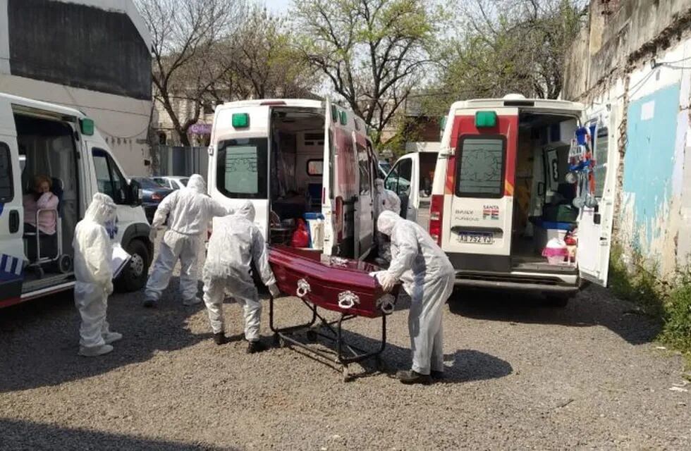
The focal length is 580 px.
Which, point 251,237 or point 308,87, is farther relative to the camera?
point 308,87

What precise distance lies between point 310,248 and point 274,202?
4.07ft

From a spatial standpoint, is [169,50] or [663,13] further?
[169,50]

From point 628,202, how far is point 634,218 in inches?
19.7

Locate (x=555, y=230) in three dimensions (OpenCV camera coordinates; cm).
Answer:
(282, 7, 779)

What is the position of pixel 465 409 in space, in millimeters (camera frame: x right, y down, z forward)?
(925, 1414, 4477)

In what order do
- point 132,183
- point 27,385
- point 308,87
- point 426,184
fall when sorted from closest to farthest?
point 27,385, point 132,183, point 426,184, point 308,87

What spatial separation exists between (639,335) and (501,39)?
48.1 ft

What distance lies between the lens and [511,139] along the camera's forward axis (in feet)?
22.7

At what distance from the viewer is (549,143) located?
30.1 feet

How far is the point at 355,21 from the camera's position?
28.9 metres

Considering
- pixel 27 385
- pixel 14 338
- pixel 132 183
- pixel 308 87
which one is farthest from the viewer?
pixel 308 87

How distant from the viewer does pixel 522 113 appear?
7.27 metres

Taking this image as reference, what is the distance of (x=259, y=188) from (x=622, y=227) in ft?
20.1

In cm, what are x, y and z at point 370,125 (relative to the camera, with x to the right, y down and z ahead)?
(139, -556, 3219)

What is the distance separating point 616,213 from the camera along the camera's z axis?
10141mm

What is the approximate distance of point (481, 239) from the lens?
23.0ft

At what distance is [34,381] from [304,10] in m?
27.0

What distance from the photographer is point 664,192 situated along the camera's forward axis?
7715 mm

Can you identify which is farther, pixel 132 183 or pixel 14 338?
pixel 132 183

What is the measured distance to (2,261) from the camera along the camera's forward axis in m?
5.58

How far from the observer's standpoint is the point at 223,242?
219 inches

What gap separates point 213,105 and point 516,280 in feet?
82.3
